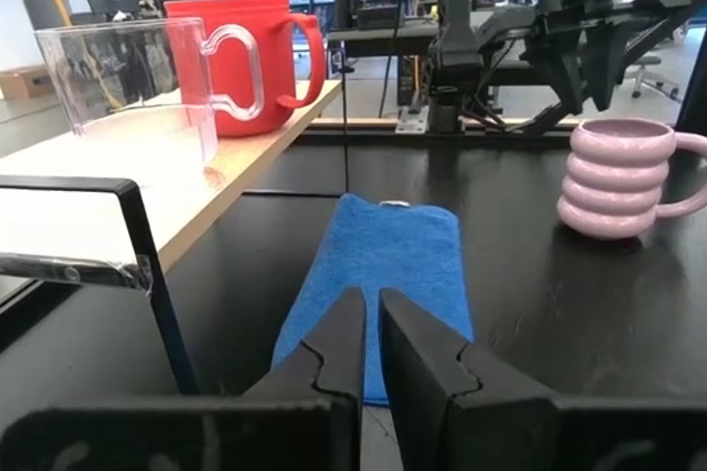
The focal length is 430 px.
If the arm must approach the red mug at (258,12) from the side without crossing over the handle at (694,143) in the image, should it come from the right or left?
A) right B) left
Answer: B
With focus locked on the red mug at (258,12), does the cup sit behind the focus or in front of the focus?
A) in front of the focus B) behind the focus
Answer: A
If the photo is cropped starting at the lower edge, would the handle be removed before the red mug at (258,12)?
A) no B) yes
Answer: B
To correct an aim that landed on the handle when the red mug at (258,12) was the target, which way in the image should it move, left or right?
A) left B) right
Answer: A
A helper must lay a rope straight from the camera to one object. Which requires the shortest rope, the cup or the ribbed lilac mug at (623,148)?
A) the cup B) the ribbed lilac mug
Answer: A
If a scanner bar swept this photo starting at its right side, which would it pass over sooner, the ribbed lilac mug at (623,148) or the cup?
A) the ribbed lilac mug B) the cup
Answer: A
